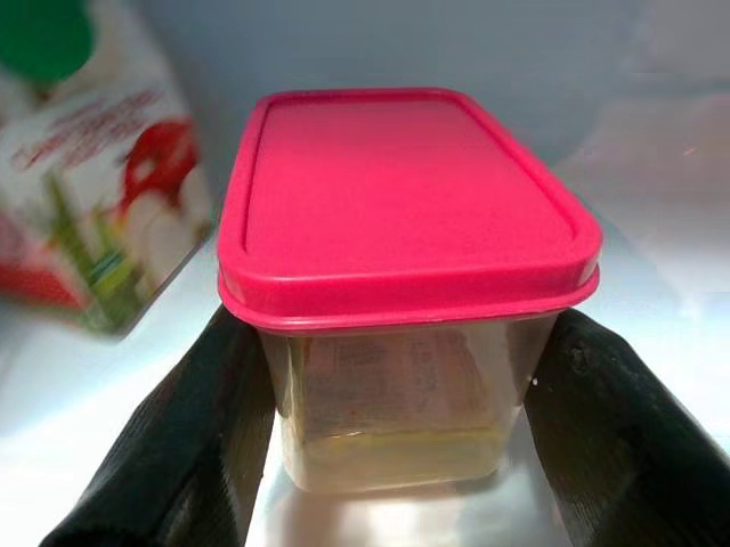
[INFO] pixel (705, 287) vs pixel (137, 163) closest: Pixel (137, 163).
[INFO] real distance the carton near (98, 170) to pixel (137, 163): 0.013 meters.
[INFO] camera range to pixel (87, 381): 0.144 meters.
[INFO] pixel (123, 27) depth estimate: 0.135 meters.
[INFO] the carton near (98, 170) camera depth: 0.137 meters.
